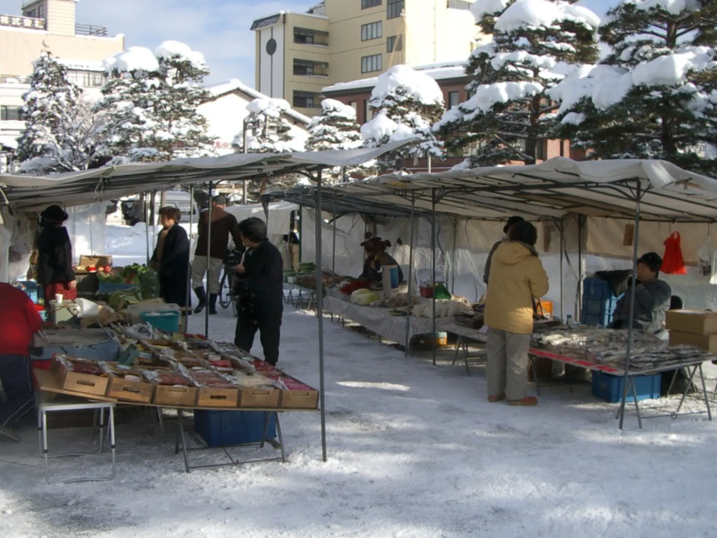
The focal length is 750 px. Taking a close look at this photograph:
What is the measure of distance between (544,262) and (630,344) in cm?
451

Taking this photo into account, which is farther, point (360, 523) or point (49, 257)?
point (49, 257)

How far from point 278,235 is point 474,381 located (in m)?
10.9

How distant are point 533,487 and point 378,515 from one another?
1086mm

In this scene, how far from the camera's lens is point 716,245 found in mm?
8262

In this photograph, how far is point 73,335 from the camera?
628 cm

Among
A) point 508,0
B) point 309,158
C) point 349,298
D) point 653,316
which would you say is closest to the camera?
point 309,158

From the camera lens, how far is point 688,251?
8576 mm

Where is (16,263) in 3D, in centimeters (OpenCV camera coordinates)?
(-448, -7, 988)

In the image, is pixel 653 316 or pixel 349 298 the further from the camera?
pixel 349 298

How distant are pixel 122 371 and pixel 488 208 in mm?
6354

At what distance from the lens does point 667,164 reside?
5415 mm

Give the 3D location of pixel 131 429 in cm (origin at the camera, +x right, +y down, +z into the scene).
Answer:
(-172, 122, 572)

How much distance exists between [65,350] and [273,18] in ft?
169

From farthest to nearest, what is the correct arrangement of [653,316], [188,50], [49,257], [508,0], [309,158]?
1. [188,50]
2. [508,0]
3. [49,257]
4. [653,316]
5. [309,158]

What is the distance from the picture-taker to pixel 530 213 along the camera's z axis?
32.7 feet

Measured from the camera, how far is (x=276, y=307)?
695cm

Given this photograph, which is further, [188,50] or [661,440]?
[188,50]

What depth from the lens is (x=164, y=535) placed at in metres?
3.88

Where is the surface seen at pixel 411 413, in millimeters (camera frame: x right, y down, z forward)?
(452, 1223, 6385)

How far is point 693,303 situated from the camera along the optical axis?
926 centimetres

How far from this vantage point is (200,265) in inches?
446

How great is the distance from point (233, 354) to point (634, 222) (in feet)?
18.1
